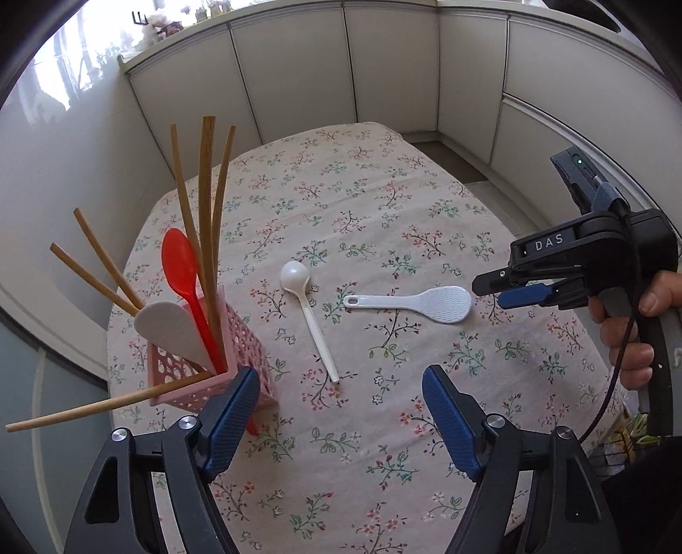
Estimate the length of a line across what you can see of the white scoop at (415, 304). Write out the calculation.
True size: about 13.6 cm
Edge pixels: (343, 304), (471, 304)
Size in the image = 471 - 343 = 128 px
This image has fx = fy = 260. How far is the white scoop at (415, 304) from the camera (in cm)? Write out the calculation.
Depth = focal length * true size / size in the image = 260 * 13.6 / 128 = 27.6 cm
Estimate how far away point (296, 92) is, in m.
0.741
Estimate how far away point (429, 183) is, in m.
0.387
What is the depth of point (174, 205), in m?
0.452
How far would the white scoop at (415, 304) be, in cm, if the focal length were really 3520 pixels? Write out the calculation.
Depth = focal length * true size / size in the image = 3520 * 13.6 / 128 = 374.0 cm
